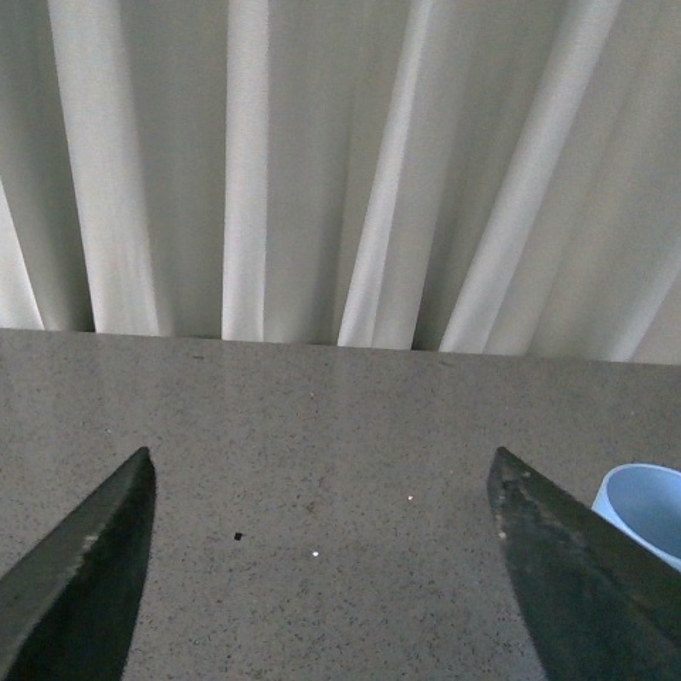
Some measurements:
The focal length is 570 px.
the blue cup located at x=666, y=517 lateral offset from jaws: right: 9.8 in
forward gripper travel left to the blue cup located at x=666, y=517: 7.0 in
